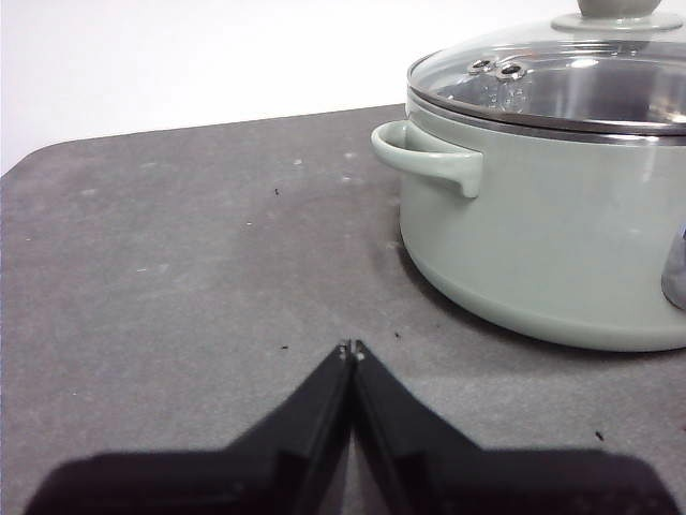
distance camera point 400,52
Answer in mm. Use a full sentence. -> The estimated depth of point 400,52 from the camera is 743 millimetres.
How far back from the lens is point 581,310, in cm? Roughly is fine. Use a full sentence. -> The distance between the lens and point 581,310 is 25 centimetres.
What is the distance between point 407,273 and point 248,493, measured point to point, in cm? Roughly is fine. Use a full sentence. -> Point 248,493 lies at a distance from point 407,273 of about 33 centimetres.
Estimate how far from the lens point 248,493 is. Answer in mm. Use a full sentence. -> Point 248,493 lies at roughly 52 millimetres from the camera.
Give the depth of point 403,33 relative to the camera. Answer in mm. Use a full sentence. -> The camera is separated from point 403,33 by 728 millimetres.
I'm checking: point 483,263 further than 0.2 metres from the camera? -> Yes.
